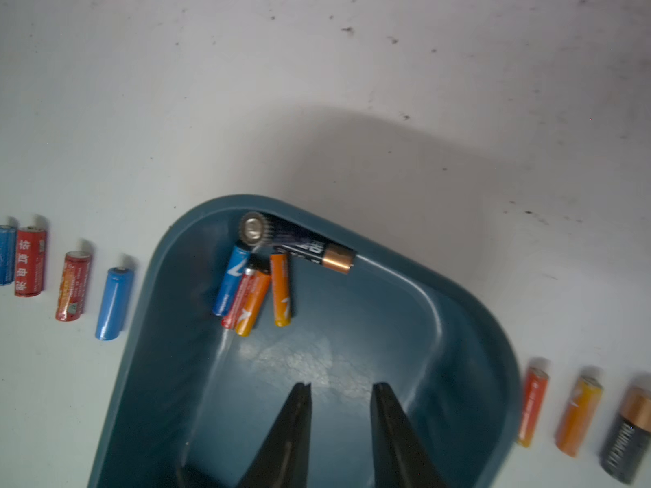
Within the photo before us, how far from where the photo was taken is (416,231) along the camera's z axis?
0.536ft

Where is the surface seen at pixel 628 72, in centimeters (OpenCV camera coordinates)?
(15.8, -8.3, 13.7)

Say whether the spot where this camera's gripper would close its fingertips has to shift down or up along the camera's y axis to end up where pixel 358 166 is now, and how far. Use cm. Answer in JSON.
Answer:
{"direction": "up", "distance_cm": 9.4}

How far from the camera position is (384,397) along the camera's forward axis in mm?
83

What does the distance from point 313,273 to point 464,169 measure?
10.6 cm

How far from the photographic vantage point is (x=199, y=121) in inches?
6.98

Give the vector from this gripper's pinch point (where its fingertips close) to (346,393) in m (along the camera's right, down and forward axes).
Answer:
(0.011, 0.042, 0.086)

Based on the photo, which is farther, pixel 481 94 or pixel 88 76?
pixel 88 76

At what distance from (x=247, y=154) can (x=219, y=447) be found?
195 millimetres

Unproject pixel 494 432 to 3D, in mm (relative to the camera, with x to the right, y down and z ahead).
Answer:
(68, 70, 108)

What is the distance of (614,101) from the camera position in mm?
140

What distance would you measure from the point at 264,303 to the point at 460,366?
121 mm

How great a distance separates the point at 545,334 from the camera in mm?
157

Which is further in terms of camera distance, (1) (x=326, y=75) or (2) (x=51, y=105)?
(2) (x=51, y=105)

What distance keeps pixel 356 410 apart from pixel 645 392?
16.3 cm

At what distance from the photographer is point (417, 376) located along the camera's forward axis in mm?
172

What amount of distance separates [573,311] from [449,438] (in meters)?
0.10

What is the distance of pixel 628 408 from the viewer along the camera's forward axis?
0.15m

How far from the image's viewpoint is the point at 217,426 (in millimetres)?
200

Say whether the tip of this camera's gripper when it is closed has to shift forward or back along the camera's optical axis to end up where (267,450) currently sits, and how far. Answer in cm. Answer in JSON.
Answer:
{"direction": "back", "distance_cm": 2.8}

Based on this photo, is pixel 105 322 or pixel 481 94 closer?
pixel 481 94

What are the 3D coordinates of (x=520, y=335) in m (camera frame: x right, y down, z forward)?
(0.116, 0.051, 0.160)

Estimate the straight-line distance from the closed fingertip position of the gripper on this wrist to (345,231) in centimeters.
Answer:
5.7

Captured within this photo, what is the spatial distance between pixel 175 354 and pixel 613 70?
0.917 feet

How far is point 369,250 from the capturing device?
106 millimetres
